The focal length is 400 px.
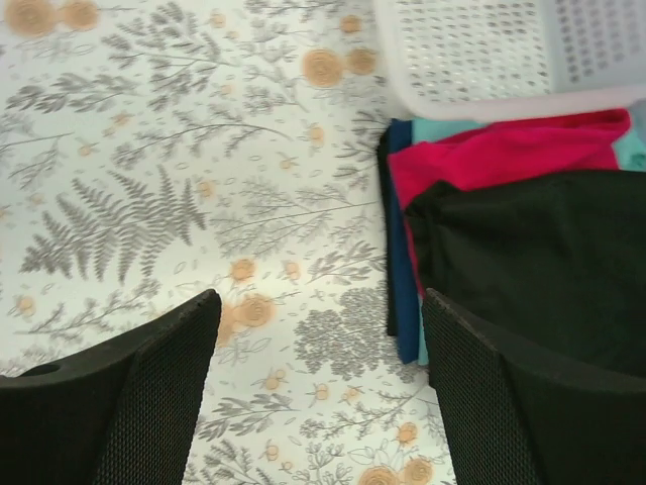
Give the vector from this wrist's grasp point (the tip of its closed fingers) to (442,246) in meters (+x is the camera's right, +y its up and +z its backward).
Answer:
(0.090, 0.020, -0.145)

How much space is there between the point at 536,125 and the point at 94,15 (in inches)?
15.80

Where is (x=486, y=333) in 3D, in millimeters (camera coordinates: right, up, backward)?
(41, -22, -99)

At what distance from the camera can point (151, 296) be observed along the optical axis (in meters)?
0.349

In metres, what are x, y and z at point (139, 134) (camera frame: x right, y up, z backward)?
(-0.165, 0.101, -0.355)

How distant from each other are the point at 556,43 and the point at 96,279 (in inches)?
20.30

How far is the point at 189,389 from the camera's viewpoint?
11.7 cm

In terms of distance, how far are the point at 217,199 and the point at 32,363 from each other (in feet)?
0.680

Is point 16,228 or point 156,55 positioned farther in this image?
point 156,55

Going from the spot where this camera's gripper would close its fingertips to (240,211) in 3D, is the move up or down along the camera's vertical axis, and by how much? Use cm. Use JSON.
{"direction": "up", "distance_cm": 5.2}

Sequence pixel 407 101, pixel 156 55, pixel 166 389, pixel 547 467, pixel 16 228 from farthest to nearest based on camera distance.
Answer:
pixel 156 55
pixel 16 228
pixel 407 101
pixel 166 389
pixel 547 467

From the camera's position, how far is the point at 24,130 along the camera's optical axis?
0.340m

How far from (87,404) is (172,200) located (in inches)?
12.28

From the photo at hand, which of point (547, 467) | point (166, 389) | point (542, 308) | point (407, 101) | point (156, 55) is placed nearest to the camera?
point (547, 467)

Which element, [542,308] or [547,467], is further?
[542,308]

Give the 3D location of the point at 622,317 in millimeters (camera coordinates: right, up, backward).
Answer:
(242, -57, -317)

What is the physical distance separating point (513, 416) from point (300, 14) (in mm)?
408

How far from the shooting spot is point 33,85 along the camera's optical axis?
343 mm

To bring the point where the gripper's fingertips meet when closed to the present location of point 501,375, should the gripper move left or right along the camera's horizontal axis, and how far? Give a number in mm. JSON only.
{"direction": "right", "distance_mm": 39}

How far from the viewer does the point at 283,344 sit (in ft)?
1.196

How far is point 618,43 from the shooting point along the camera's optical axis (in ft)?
1.202

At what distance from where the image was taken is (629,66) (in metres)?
0.358

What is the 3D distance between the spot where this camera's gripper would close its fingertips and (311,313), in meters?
0.226

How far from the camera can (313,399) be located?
366mm

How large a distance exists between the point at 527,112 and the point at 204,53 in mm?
288

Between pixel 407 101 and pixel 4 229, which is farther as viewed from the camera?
pixel 4 229

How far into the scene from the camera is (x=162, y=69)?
362 mm
